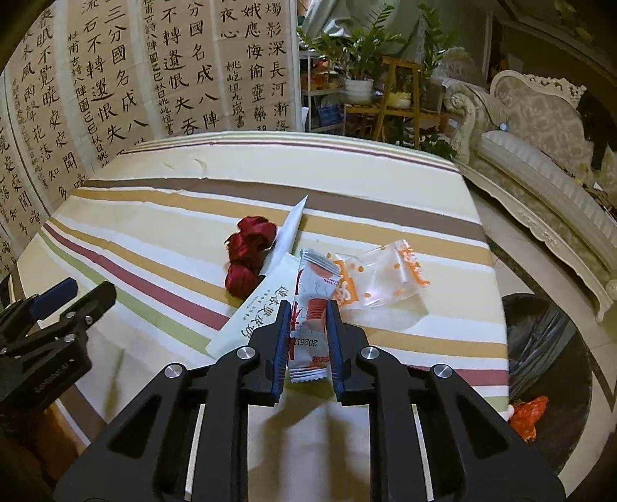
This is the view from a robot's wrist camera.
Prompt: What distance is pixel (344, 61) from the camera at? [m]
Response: 0.933 m

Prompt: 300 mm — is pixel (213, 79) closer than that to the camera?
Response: nope

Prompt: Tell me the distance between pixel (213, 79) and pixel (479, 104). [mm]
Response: 1438 mm

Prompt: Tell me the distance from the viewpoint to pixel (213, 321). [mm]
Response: 152 mm

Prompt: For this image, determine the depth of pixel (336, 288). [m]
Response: 0.130 m

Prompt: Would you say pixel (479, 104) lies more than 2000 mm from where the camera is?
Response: nope

